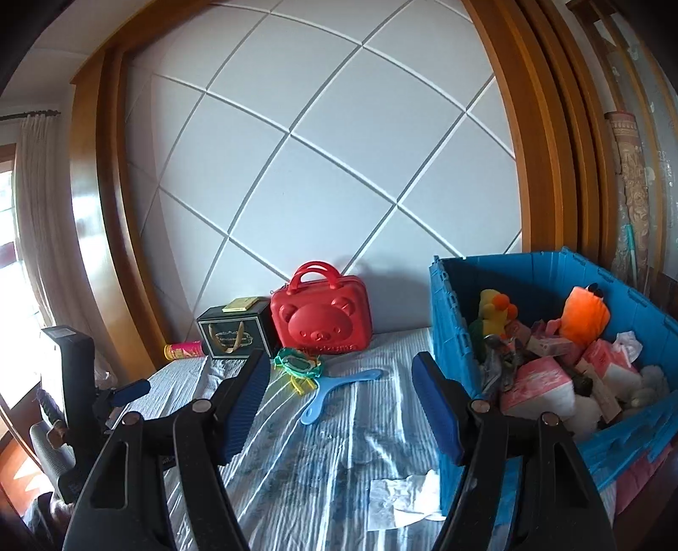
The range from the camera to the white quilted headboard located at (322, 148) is seventy-three centimetres.
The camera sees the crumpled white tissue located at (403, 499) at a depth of thirty-two centimetres.
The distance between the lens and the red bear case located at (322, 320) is seventy-three centimetres.
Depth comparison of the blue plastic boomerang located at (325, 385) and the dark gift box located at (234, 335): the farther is the dark gift box.
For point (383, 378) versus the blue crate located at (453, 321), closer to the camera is the blue crate located at (453, 321).
